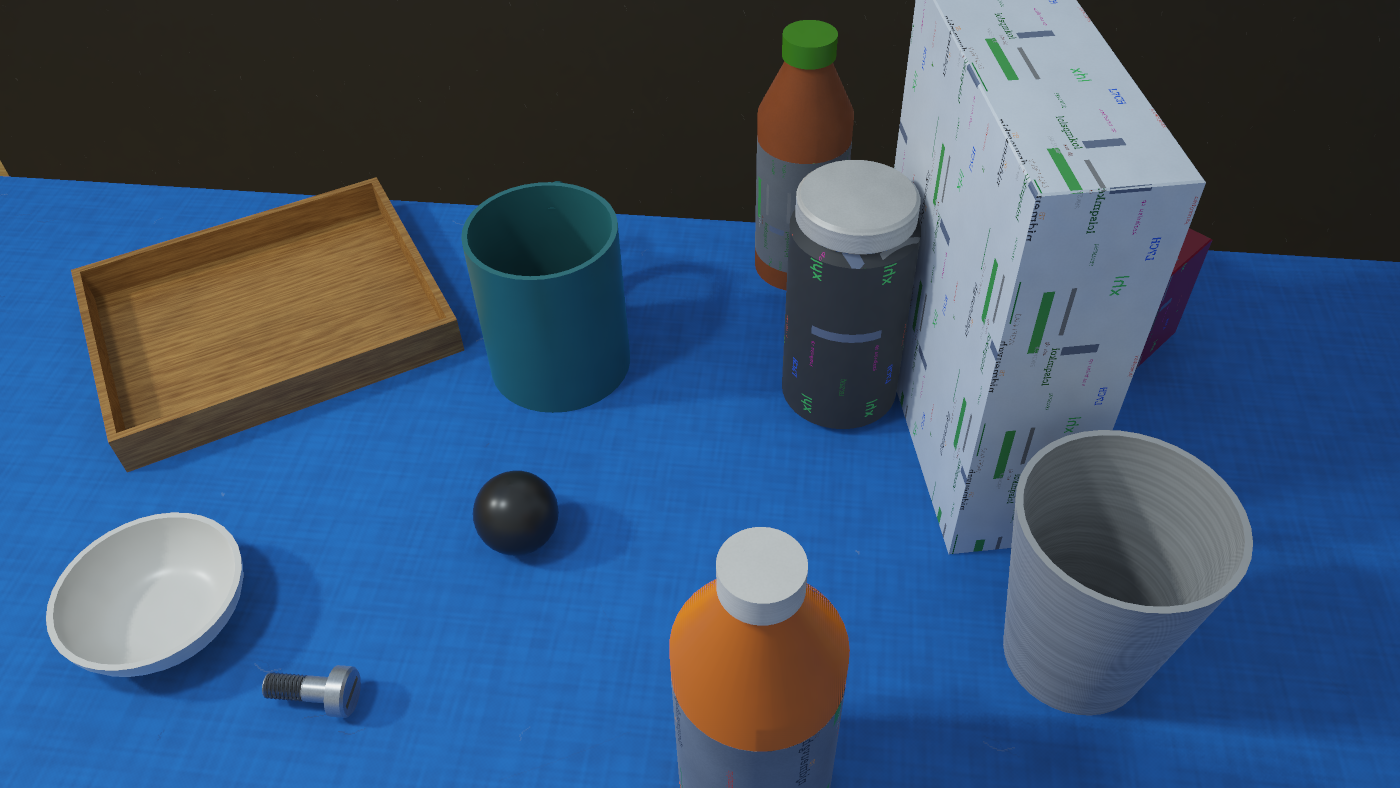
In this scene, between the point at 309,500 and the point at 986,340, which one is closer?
the point at 986,340

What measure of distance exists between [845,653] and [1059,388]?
16.4cm

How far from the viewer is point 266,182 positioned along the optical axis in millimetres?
1237

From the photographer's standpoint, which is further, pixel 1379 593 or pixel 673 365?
pixel 673 365

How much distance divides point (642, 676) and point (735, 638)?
164mm

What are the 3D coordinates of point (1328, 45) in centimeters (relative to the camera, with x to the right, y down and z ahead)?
(55.1, -30.6, 97.2)

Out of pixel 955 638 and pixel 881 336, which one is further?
pixel 881 336

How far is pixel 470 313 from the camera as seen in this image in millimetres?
695

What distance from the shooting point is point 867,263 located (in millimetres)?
530

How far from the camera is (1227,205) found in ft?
3.618

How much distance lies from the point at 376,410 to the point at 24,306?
0.862ft

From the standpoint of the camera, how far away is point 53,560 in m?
0.572

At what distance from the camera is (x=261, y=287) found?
0.711 m

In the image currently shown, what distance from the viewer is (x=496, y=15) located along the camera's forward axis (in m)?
1.052

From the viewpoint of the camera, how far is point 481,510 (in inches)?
21.42

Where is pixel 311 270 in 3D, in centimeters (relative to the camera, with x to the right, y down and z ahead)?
(-25.3, -8.0, 72.2)

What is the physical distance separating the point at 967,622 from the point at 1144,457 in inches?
4.68
